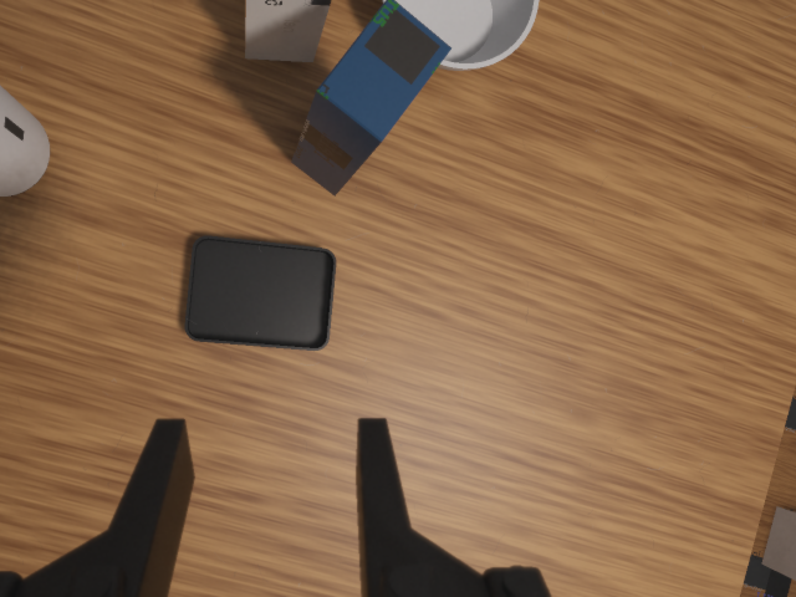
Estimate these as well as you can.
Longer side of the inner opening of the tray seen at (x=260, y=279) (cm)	8.1
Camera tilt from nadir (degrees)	14
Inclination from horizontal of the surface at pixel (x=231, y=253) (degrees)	0
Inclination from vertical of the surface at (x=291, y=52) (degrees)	0
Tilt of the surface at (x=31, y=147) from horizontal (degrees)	90
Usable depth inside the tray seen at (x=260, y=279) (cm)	1.0
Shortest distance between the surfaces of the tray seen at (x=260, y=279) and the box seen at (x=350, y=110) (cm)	3.4
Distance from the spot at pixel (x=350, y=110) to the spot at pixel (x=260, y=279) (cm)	14.8
